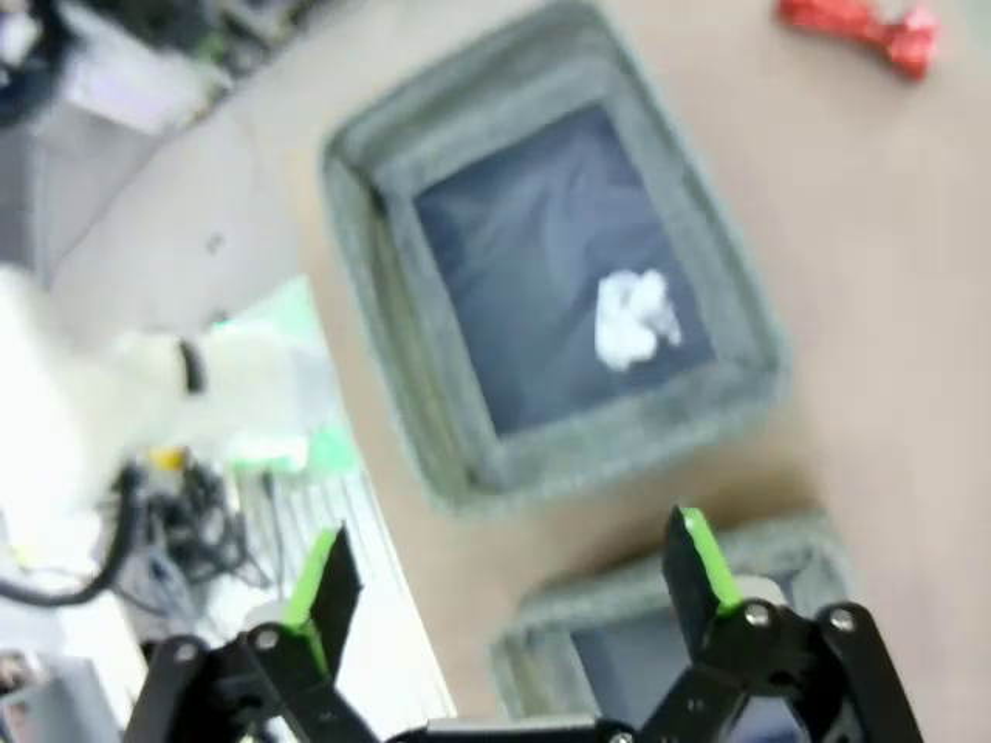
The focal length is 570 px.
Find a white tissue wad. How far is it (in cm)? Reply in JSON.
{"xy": [635, 324], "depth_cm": 34.4}
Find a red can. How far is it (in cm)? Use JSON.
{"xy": [860, 31], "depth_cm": 26.6}
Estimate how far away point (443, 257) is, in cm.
41.3
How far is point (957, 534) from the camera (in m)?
0.28
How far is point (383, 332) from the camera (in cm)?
35.8
